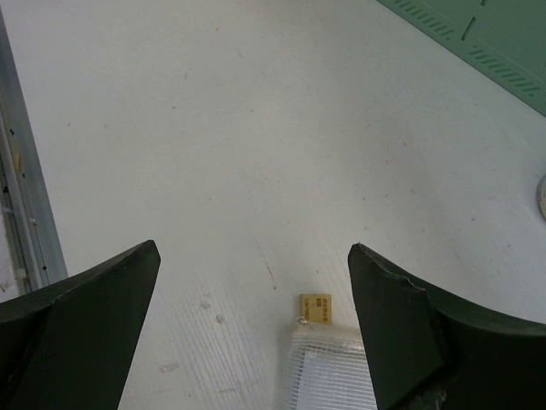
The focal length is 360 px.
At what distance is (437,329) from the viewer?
0.074 m

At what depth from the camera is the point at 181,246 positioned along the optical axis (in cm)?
28.8

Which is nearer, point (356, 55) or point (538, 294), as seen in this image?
point (538, 294)

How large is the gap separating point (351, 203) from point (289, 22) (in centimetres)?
18.3

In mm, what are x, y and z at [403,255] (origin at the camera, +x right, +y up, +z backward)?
(97, -38, -268)

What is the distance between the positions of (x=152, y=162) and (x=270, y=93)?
120 millimetres

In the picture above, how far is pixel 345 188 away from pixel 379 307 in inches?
7.19

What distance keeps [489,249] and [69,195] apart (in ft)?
1.132

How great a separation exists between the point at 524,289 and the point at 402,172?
0.394 ft

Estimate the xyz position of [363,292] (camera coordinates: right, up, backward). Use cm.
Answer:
(3.3, -3.2, -13.0)

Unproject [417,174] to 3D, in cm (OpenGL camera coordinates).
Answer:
(11.4, 2.4, -28.4)

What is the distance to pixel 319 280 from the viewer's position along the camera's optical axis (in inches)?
10.60

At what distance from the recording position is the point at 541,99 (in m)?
0.279

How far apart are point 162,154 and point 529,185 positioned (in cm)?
29.6

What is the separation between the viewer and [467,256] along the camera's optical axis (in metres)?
0.263

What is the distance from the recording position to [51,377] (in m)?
0.077

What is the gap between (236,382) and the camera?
0.255 meters

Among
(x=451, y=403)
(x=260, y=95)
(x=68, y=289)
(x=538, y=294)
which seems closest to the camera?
(x=451, y=403)

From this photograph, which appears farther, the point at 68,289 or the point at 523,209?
the point at 523,209

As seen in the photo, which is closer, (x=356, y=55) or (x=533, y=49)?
(x=533, y=49)

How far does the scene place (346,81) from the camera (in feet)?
1.028

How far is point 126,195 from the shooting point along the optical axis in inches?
12.02

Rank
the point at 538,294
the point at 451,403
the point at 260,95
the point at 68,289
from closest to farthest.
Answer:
1. the point at 451,403
2. the point at 68,289
3. the point at 538,294
4. the point at 260,95
